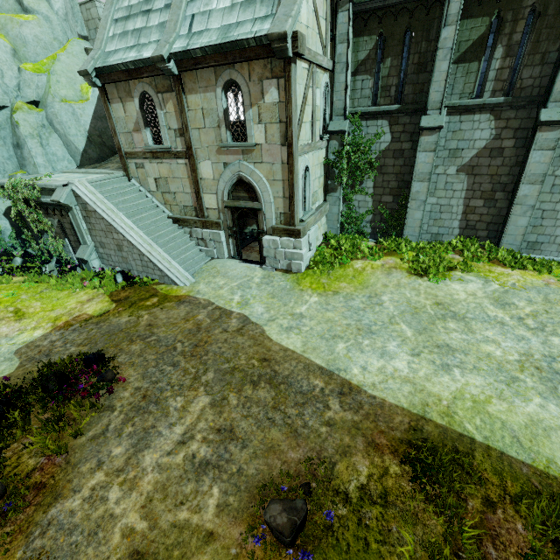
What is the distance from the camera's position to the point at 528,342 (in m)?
7.41

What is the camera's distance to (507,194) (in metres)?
11.2

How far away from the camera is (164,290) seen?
10969 millimetres

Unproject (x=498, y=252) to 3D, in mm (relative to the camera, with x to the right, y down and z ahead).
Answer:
(8522, -1076, 10930)

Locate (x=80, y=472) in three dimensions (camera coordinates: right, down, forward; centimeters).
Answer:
(-372, 359, 523)

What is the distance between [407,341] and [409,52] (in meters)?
10.8

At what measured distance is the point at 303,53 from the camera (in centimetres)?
825

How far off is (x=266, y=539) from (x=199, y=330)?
551cm

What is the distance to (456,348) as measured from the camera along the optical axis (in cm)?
743

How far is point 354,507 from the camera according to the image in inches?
179

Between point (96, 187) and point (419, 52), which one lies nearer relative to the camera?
point (419, 52)

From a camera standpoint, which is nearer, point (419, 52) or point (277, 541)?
point (277, 541)

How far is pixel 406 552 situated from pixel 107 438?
5657mm

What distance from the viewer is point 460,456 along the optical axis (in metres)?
4.98

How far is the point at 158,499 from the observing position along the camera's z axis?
4.80m

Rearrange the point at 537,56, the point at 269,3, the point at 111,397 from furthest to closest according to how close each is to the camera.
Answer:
the point at 537,56 → the point at 269,3 → the point at 111,397

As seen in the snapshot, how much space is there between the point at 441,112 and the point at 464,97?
933 millimetres

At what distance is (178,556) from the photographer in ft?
13.6

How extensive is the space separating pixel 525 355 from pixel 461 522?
16.0 feet

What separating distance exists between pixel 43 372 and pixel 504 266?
49.2 feet

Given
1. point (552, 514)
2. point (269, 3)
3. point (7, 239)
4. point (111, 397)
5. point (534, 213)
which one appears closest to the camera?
point (552, 514)

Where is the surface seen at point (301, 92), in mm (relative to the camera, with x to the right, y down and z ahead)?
(723, -6331, 9445)

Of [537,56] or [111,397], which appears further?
[537,56]
